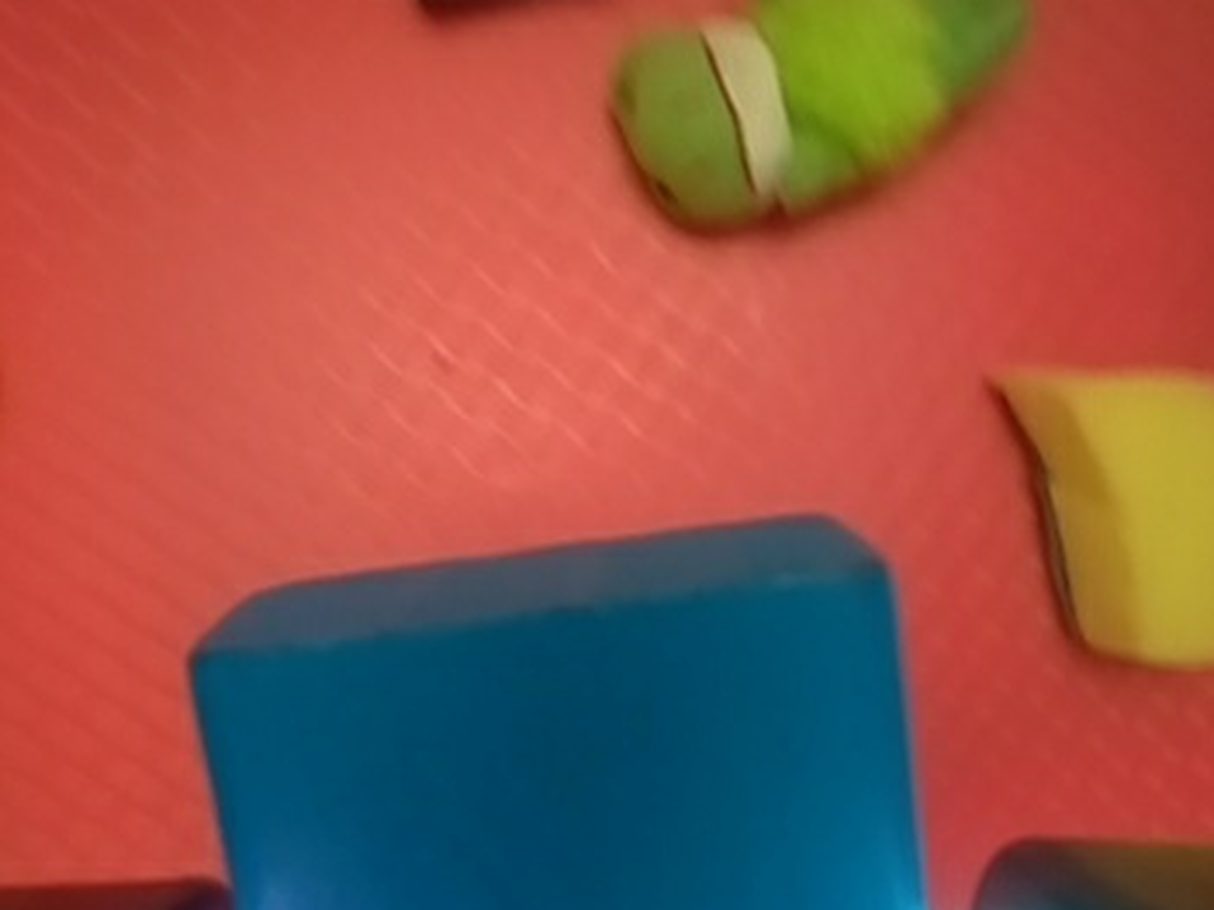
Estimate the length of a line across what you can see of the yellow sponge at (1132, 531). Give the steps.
Physical size ≈ 5.4 cm
Opposite edges: (1132, 371), (1132, 659)
Size in the image = 659 - 371 = 288 px
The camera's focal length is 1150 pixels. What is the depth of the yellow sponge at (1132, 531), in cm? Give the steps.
Distance = focal length × physical size / size in the image = 1150 × 5.4 / 288 = 21.6 cm
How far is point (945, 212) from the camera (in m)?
0.234
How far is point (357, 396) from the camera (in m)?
0.233
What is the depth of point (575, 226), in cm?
23.2
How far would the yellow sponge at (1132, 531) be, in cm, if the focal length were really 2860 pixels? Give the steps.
Distance = focal length × physical size / size in the image = 2860 × 5.4 / 288 = 53.6 cm
